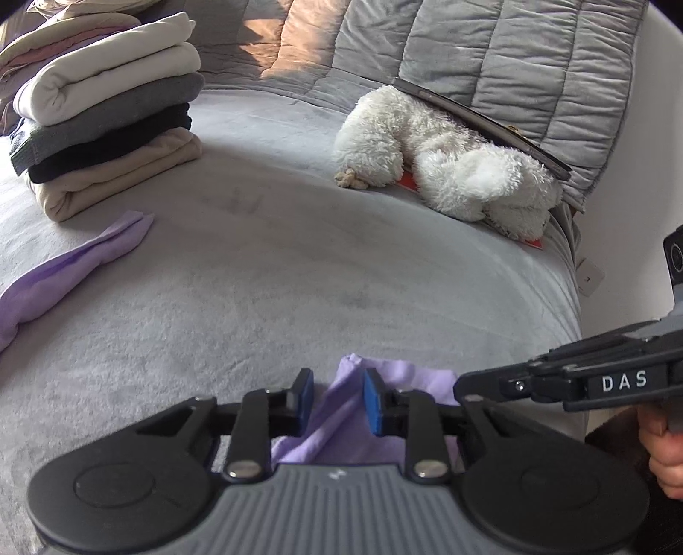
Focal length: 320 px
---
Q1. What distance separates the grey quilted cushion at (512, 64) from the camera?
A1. About 356 mm

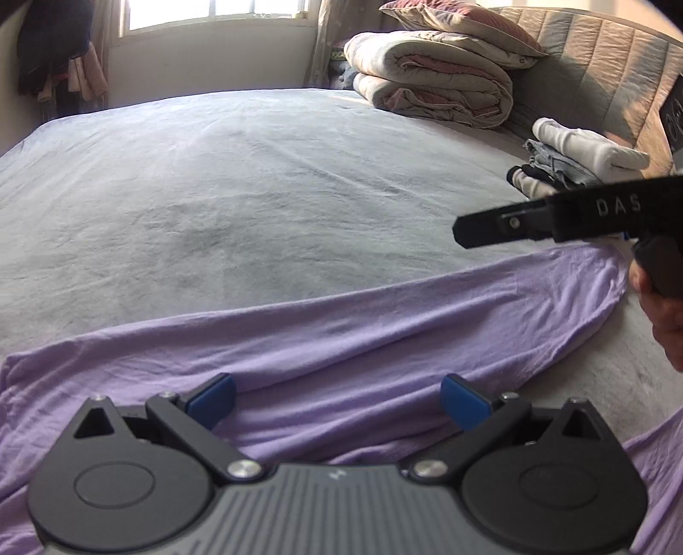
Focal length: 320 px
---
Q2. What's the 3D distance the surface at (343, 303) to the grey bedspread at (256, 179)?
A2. About 231 mm

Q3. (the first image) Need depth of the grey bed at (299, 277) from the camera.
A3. About 219 mm

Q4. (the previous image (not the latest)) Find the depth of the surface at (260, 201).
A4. About 278 mm

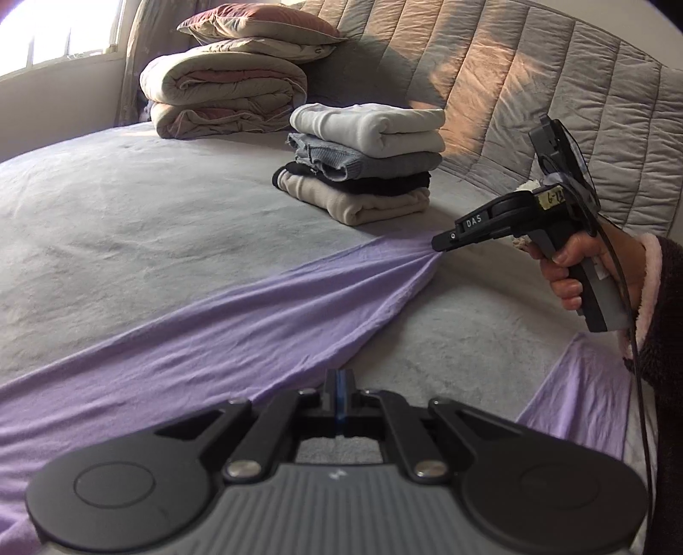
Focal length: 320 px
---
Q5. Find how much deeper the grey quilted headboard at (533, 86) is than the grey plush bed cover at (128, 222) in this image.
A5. About 234 mm

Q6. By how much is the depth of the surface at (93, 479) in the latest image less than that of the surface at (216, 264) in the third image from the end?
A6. 168 mm

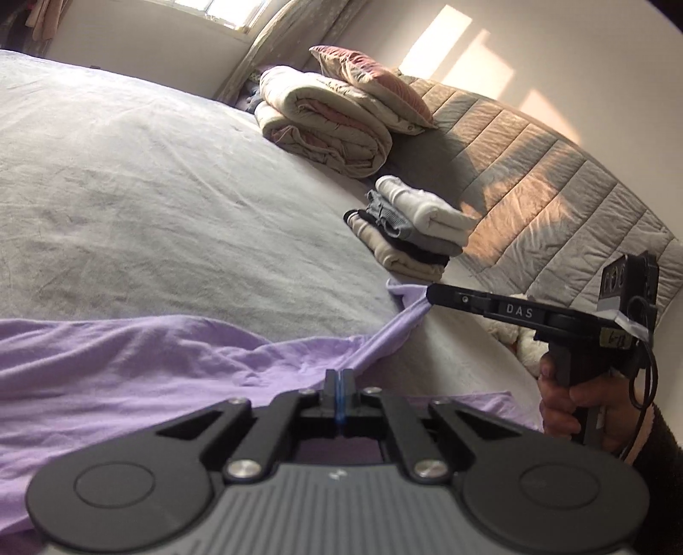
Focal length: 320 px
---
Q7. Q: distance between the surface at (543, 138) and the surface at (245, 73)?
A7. About 1997 mm

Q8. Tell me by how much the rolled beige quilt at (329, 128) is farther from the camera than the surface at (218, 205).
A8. About 626 mm

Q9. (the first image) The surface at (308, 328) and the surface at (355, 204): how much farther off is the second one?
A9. About 114 mm

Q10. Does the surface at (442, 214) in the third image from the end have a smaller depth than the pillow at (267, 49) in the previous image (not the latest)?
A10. Yes

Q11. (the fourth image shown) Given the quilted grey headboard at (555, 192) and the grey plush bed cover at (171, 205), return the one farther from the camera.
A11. The quilted grey headboard

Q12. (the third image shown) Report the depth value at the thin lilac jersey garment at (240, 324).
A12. About 234 mm

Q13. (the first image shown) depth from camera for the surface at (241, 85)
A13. About 537 mm

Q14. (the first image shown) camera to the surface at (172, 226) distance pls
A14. About 233 mm

